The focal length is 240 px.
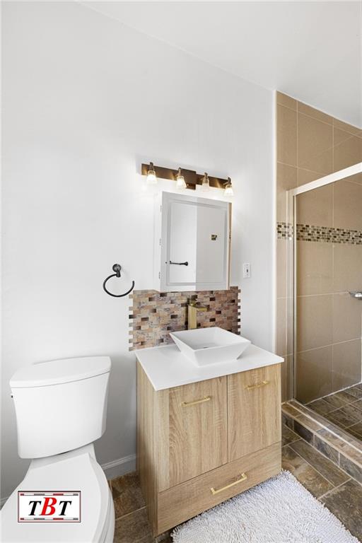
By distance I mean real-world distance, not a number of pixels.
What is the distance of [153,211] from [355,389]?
2290 millimetres

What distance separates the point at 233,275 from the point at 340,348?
1275mm

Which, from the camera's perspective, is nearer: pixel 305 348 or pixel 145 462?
pixel 145 462

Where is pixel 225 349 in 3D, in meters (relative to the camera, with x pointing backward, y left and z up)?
(-1.28, -0.24, -0.41)

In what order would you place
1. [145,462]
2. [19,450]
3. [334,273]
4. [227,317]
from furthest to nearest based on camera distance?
[334,273]
[227,317]
[145,462]
[19,450]

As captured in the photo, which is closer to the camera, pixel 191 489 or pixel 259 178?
pixel 191 489

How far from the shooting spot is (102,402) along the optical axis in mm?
1233

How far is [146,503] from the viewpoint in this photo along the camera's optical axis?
1293 mm

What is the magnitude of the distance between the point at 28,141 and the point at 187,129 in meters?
0.99

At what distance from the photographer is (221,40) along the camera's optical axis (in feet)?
5.25

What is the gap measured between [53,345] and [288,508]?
1.51 metres

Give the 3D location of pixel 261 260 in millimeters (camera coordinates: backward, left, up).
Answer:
(-1974, -661, 89)

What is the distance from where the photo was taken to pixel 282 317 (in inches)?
80.4

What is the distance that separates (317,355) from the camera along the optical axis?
2115mm

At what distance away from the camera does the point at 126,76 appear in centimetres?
150

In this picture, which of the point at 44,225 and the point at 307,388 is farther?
the point at 307,388

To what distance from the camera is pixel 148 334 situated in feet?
5.09

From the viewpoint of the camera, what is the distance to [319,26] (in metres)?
1.51

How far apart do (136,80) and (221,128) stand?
66cm

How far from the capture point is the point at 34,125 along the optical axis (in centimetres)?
129

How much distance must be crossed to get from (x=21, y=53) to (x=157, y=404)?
1899 mm

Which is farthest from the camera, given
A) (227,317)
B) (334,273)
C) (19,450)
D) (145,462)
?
(334,273)

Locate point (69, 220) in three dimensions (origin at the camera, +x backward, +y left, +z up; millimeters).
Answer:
(-1360, 627, 289)
